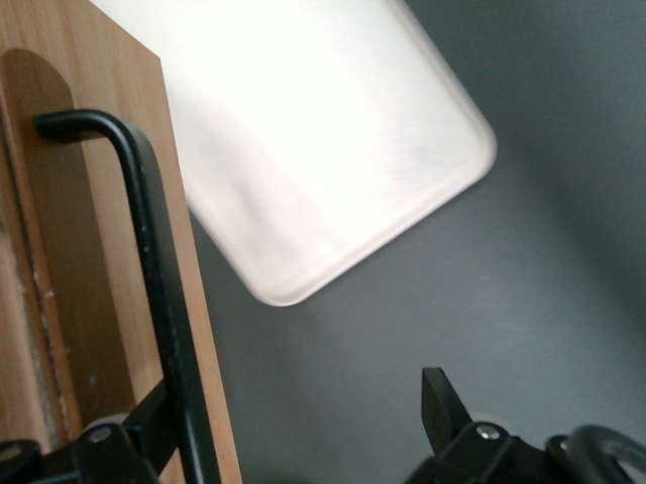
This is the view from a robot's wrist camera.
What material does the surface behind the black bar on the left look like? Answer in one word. Wood
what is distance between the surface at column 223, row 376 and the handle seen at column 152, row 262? 325 mm
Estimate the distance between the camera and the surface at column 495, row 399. 384 mm
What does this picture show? A black handle on a wooden panel is at the left, with a white rounded-corner object over a grey surface and black gripper parts along the bottom edge.
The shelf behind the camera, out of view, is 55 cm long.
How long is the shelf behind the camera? The shelf behind the camera is 55 cm long.
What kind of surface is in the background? The background is a plain, smooth grey surface.
